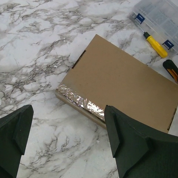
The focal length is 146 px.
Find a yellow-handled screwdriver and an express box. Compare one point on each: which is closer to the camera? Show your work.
Yellow-handled screwdriver: pixel (155, 44), depth ≈ 45.1 cm
Express box: pixel (122, 79), depth ≈ 34.1 cm
Depths: 34.1 < 45.1
Closer to the camera: express box
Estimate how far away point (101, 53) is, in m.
0.35
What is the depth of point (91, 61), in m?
0.34
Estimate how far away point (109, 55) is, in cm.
35.6
